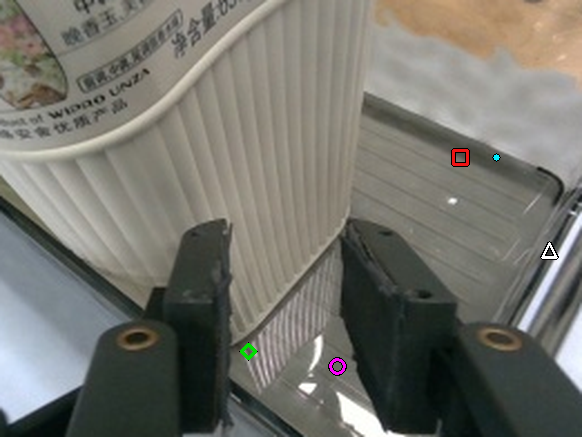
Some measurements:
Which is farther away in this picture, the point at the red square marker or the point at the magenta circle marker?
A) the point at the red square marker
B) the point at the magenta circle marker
A)

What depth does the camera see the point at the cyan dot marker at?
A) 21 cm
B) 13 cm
A)

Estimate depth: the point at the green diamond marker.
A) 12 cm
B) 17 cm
B)

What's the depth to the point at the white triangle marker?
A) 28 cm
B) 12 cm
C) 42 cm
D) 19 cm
D)

